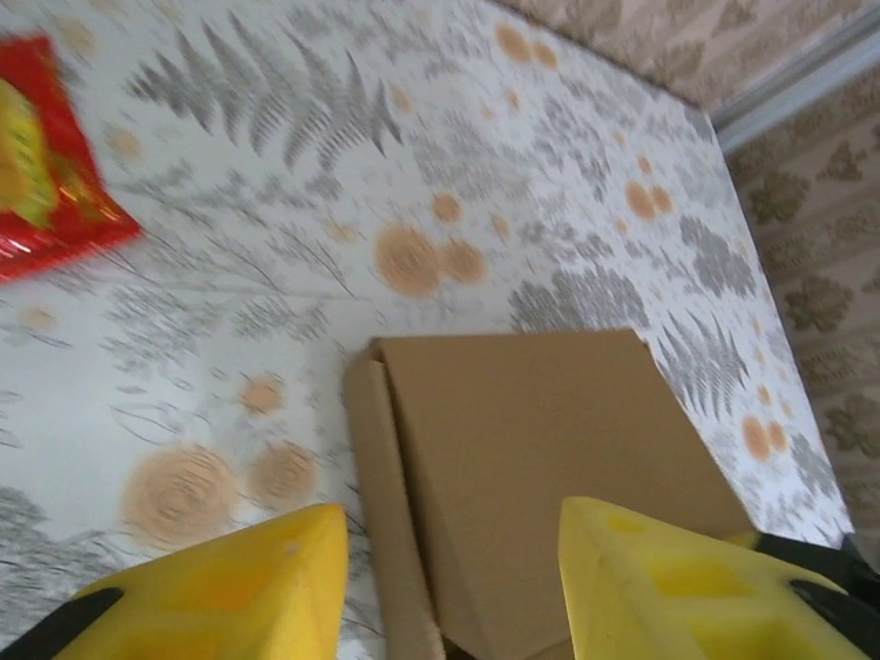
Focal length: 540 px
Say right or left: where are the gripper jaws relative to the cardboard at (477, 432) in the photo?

left

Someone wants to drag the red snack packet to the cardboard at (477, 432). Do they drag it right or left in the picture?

right

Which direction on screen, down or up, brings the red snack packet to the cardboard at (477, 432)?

down

